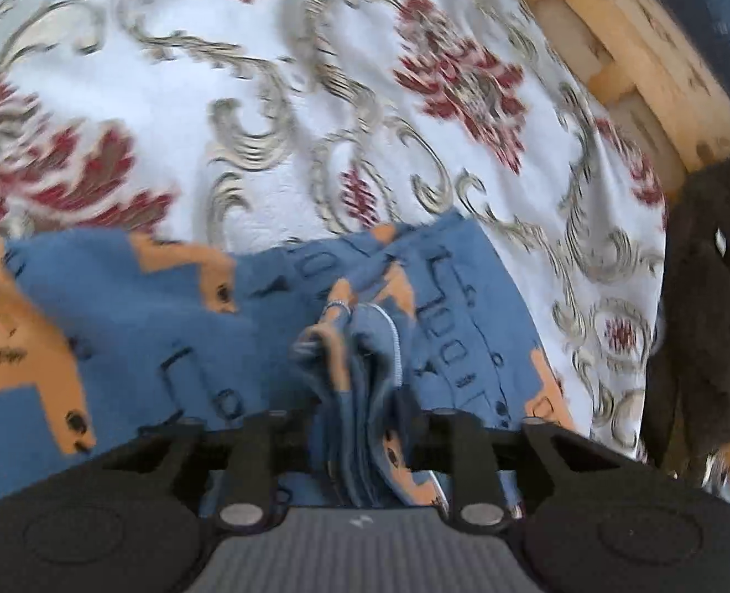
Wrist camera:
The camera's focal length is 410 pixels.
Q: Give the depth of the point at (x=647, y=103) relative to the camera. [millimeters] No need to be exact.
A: Approx. 430 mm
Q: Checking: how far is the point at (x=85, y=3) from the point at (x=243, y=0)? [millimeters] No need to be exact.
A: Approx. 130 mm
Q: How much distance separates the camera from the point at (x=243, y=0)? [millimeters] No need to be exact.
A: Approx. 250 mm
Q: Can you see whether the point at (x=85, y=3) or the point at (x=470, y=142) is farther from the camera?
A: The point at (x=470, y=142)
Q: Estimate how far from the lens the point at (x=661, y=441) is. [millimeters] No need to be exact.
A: Approx. 335 mm
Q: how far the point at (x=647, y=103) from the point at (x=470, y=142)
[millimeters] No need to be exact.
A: Approx. 341 mm
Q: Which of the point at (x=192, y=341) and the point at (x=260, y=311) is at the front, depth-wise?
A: The point at (x=192, y=341)
